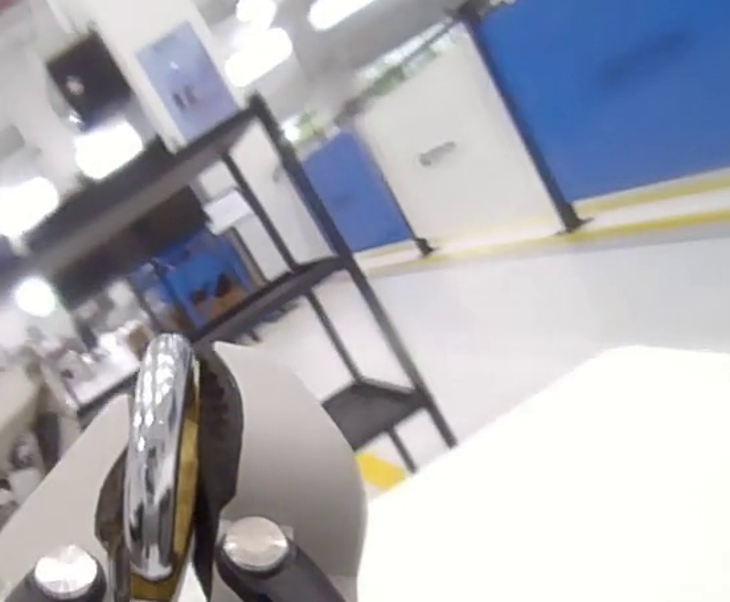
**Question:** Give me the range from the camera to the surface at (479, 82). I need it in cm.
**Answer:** 341.3 centimeters

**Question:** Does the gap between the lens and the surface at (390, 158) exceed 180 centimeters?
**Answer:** Yep

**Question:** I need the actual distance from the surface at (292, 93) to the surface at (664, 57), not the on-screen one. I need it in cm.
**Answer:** 385.2 centimeters

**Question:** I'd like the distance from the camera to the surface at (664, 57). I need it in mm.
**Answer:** 2626 millimeters

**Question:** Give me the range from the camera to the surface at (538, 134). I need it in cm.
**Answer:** 326.8 centimeters

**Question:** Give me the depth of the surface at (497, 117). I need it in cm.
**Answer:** 344.3 centimeters

